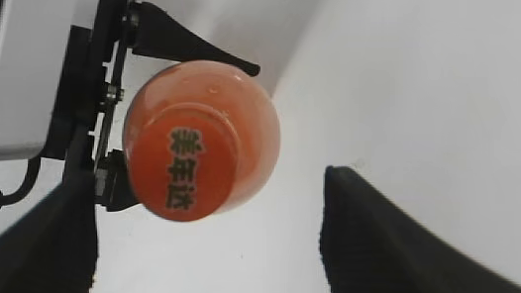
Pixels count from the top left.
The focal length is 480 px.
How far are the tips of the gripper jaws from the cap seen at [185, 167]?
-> 2.0 centimeters
